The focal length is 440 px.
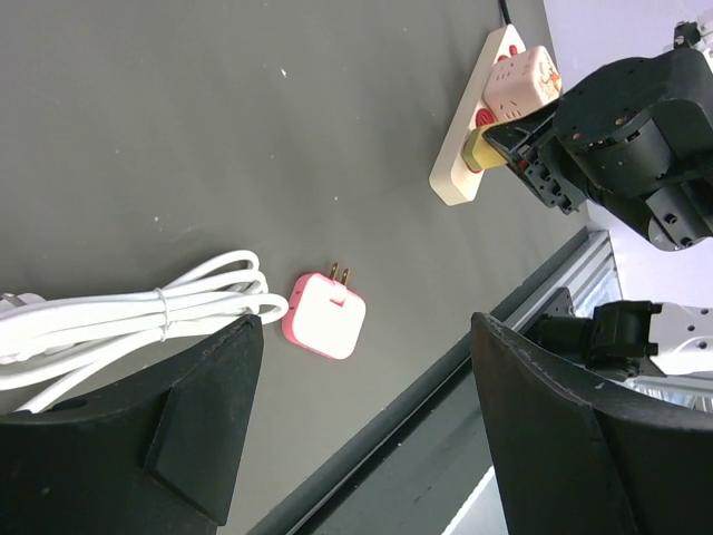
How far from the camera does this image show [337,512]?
359 mm

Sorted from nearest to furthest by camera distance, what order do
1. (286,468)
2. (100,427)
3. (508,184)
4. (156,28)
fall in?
(100,427) → (156,28) → (286,468) → (508,184)

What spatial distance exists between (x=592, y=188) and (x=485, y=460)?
1.093 feet

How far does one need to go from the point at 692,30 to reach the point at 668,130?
0.166m

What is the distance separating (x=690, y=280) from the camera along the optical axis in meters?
0.739

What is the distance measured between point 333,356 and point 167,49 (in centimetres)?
24.5

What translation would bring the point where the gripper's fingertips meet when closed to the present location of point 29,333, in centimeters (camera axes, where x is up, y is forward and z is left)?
(-1.1, 4.6, 15.2)

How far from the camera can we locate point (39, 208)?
235mm

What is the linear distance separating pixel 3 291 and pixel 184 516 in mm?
206

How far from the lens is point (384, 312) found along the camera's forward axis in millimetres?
406

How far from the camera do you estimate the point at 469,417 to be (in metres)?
0.481

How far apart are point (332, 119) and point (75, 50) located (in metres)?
0.188

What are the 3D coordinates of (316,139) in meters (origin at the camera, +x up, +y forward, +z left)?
(0.107, 0.361, 0.038)

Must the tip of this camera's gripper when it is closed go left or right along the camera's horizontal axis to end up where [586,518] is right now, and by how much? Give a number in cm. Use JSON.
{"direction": "right", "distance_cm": 3.7}

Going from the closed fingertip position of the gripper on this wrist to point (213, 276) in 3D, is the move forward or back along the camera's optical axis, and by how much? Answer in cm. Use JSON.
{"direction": "forward", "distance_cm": 12.3}

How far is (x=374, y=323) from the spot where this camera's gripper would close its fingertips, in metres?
0.250

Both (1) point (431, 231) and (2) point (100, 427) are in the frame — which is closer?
(2) point (100, 427)

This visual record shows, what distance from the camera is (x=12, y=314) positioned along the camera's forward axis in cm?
19.2

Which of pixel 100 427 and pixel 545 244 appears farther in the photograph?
pixel 545 244

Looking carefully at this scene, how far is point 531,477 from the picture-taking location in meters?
0.092

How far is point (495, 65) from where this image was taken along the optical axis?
0.485 meters

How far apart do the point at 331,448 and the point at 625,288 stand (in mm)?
699

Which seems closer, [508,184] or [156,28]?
[156,28]

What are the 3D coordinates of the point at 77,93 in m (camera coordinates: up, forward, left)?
(0.101, 0.249, 0.165)

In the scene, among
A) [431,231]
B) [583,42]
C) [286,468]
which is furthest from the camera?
[583,42]

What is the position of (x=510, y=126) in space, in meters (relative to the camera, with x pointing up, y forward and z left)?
(0.130, 0.397, -0.136)

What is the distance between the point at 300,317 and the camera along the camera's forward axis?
325mm
